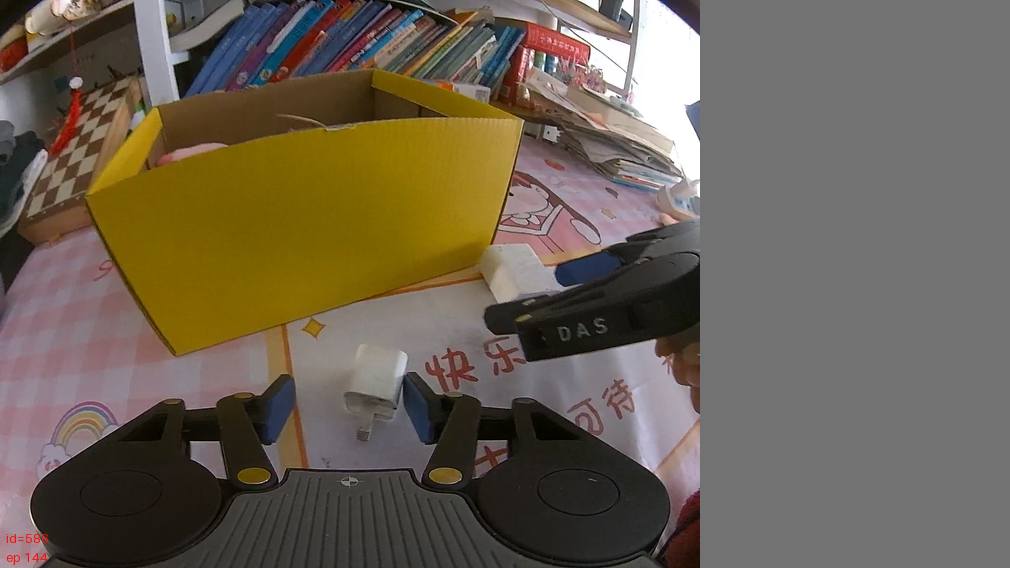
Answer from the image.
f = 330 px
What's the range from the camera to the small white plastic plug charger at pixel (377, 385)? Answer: 14.4 centimetres
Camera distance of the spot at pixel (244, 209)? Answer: 13.4 centimetres
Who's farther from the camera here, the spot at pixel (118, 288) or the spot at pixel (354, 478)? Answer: the spot at pixel (118, 288)
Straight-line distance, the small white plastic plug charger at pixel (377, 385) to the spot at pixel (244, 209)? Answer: 9.8 centimetres
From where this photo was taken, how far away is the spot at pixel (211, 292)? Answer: 16.0 centimetres
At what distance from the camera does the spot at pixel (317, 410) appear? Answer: 16.4 centimetres
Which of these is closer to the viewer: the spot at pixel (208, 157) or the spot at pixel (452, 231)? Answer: the spot at pixel (208, 157)
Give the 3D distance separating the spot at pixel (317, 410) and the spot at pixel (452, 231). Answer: 13.2 centimetres
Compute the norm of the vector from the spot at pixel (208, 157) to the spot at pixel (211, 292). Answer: 7.4 centimetres
